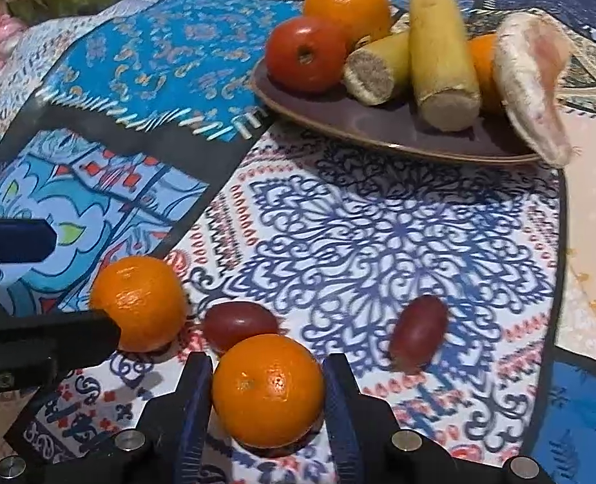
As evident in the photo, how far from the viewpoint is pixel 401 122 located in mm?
213

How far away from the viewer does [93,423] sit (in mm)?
117

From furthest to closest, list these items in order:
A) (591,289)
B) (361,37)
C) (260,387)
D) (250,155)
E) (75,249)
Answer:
(361,37), (250,155), (75,249), (591,289), (260,387)

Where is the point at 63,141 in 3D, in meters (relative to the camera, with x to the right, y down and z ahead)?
(-0.156, -0.071, 0.229)

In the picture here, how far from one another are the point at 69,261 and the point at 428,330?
16.3 cm

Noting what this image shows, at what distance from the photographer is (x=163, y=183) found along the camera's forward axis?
0.646 ft

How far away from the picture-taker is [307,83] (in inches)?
8.55

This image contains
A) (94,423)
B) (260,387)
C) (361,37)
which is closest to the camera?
(260,387)

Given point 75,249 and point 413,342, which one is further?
point 75,249

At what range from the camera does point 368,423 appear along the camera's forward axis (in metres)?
0.081

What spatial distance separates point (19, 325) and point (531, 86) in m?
0.220

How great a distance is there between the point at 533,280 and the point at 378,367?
0.264ft

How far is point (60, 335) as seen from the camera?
0.089m

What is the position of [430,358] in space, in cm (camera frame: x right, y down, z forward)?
(4.7, 4.0, 12.9)

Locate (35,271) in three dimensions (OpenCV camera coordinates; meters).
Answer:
(-0.130, 0.013, 0.167)

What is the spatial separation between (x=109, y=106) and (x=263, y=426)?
25.0 centimetres

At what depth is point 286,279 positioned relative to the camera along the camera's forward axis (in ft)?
0.521

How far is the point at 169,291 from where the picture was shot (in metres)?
0.133

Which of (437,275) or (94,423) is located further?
(437,275)

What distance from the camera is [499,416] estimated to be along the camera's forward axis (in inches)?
4.64

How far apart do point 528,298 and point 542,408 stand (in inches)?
1.82

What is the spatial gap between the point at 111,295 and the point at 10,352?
0.172ft

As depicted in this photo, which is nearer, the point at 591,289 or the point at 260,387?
the point at 260,387
